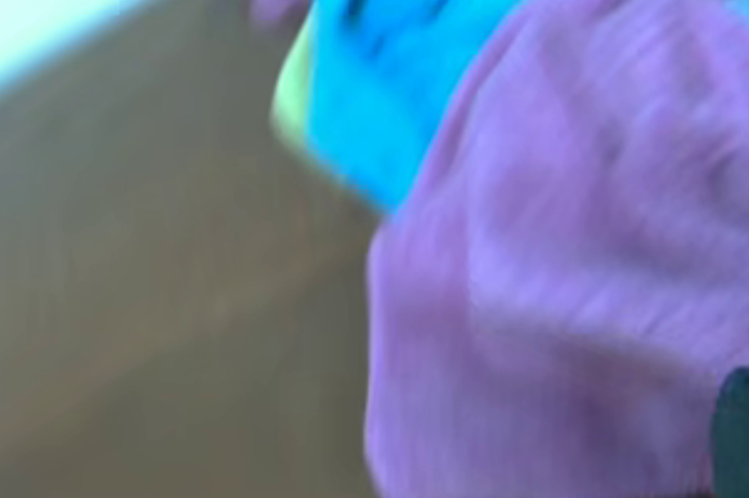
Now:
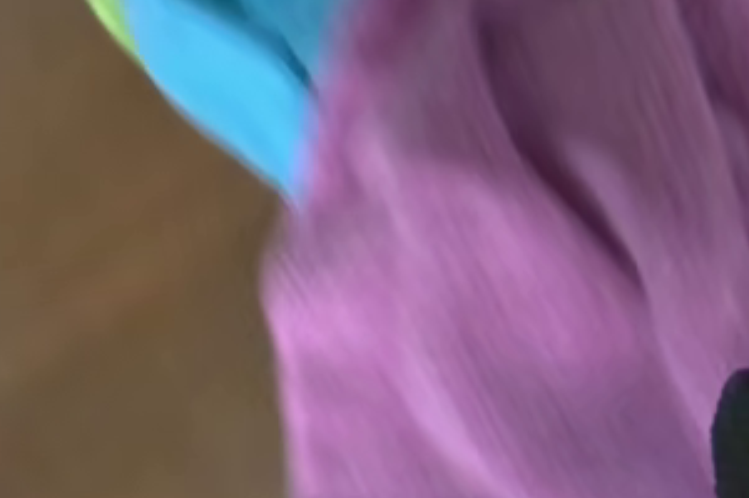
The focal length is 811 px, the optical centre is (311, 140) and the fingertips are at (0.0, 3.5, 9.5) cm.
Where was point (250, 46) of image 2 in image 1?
[397, 99]
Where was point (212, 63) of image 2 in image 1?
[367, 112]
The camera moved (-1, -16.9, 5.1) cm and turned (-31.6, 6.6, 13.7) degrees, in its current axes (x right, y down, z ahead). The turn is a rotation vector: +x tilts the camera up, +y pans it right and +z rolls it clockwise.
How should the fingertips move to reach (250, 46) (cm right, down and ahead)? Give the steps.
In image 1: (397, 99)
Lens distortion: small
Corrected for the turn = (397, 99) rotated by (31.6, -6.6, -13.7) degrees = (233, -424)
Shift in y = -424 - 46 = -470 px
Pixels from centre = -424 - 140 = -564 px
Depth = (focal length · move down - pixels from centre · move ahead) / shift = (811 · (-16.9) - (-564) · 5.1) / (-470) = (-13705.9 - (-2876.4)) / (-470) = -10829.5 / (-470) = 23.0 cm
Right of the camera = (x - centre x) · depth / focal length = (250 - 311) · 23.0 / 811 = -1.7 cm
Down from the camera = (y - centre y) · depth / focal length = (46 - 140) · 23.0 / 811 = -2.7 cm
From the fingertips = (right, down, depth) - fingertips = (-1.7, -2.7, 23.0) - (0.0, 3.5, 9.5) = (-1.7, -6.2, 13.5) cm
Is that point where the fingertips would close? no
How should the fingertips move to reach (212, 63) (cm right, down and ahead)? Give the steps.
In image 1: (367, 112)
Lens distortion: small
Corrected for the turn = (367, 112) rotated by (31.6, -6.6, -13.7) degrees = (202, -397)
Shift in y = -397 - 63 = -460 px
Pixels from centre = -397 - 140 = -537 px
Depth = (focal length · move down - pixels from centre · move ahead) / shift = (811 · (-16.9) - (-537) · 5.1) / (-460) = (-13705.9 - (-2738.7)) / (-460) = -10967.2 / (-460) = 23.8 cm
Right of the camera = (x - centre x) · depth / focal length = (212 - 311) · 23.8 / 811 = -2.9 cm
Down from the camera = (y - centre y) · depth / focal length = (63 - 140) · 23.8 / 811 = -2.3 cm
From the fingertips = (right, down, depth) - fingertips = (-2.9, -2.3, 23.8) - (0.0, 3.5, 9.5) = (-2.9, -5.8, 14.3) cm
Is that point where the fingertips would close? no
